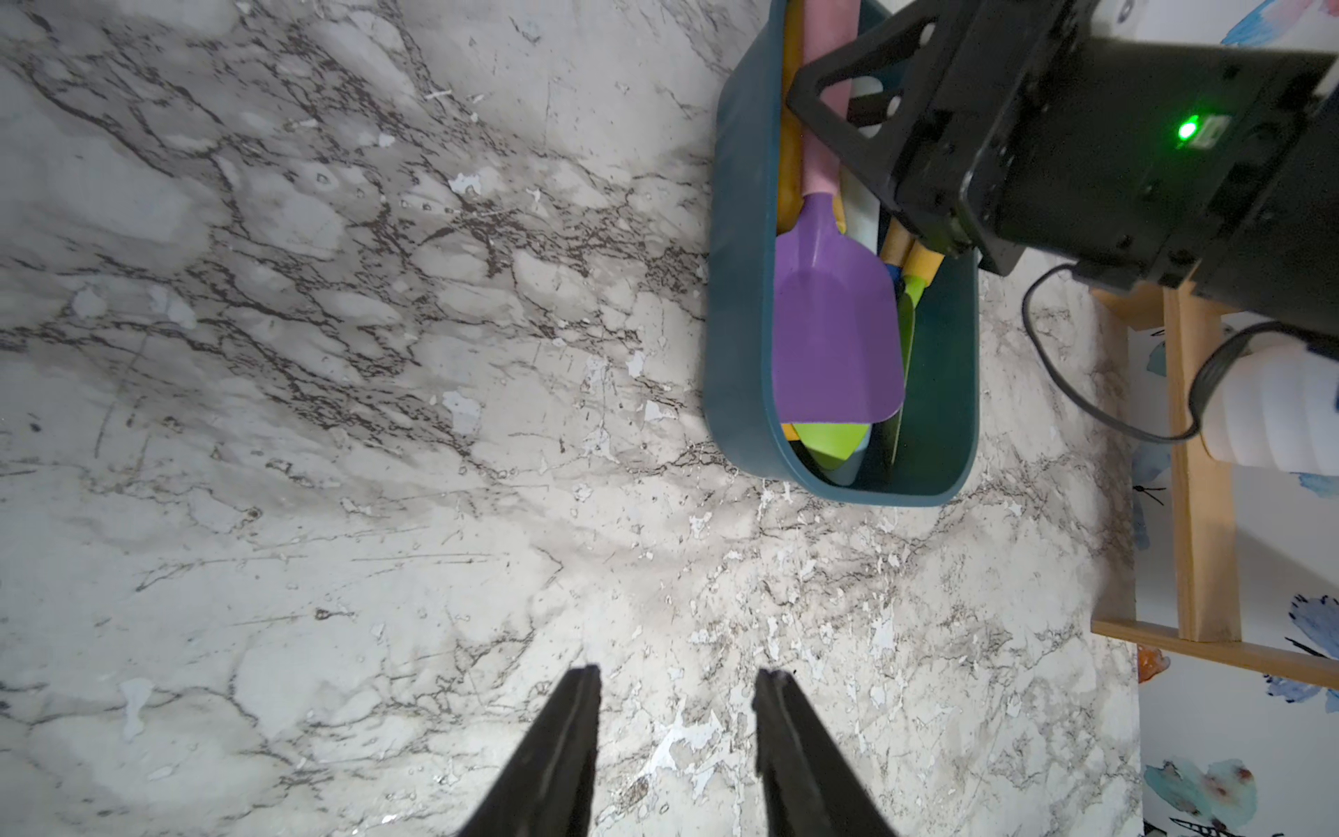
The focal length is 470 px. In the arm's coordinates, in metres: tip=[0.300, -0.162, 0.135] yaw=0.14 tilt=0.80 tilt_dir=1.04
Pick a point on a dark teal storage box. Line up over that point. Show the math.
Dark teal storage box: at (936, 446)
Going straight down, the gripper lands at: (518, 589)
Gap right in the picture ~ 0.225 m
Gap up in the picture ~ 0.062 m
Picture right, in the arm's axes = (cos(yaw), sin(yaw)) = (cos(0.14), sin(0.14)) = (0.990, 0.140)
Picture up, in the arm's axes = (-sin(yaw), cos(yaw)) = (-0.140, 0.990)
Move = gap right * picture right + gap up * picture up = 0.225 * (0.990, 0.140) + 0.062 * (-0.140, 0.990) = (0.214, 0.093) m
New position = tip + move = (0.300, -0.162) + (0.214, 0.093) = (0.514, -0.069) m
Distance to move = sqrt(0.214**2 + 0.093**2) = 0.233 m
Lined up already (within 0.02 m)? 0.233 >= 0.02, so no
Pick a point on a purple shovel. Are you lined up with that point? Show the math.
Purple shovel: at (839, 381)
Going straight down, the gripper lands at: (518, 589)
Gap right in the picture ~ 0.125 m
Gap up in the picture ~ 0.084 m
Picture right, in the arm's axes = (cos(yaw), sin(yaw)) = (cos(0.14), sin(0.14)) = (0.990, 0.140)
Picture up, in the arm's axes = (-sin(yaw), cos(yaw)) = (-0.140, 0.990)
Move = gap right * picture right + gap up * picture up = 0.125 * (0.990, 0.140) + 0.084 * (-0.140, 0.990) = (0.112, 0.101) m
New position = tip + move = (0.300, -0.162) + (0.112, 0.101) = (0.412, -0.061) m
Distance to move = sqrt(0.112**2 + 0.101**2) = 0.151 m
Lined up (within 0.02 m)? 0.151 >= 0.02, so no
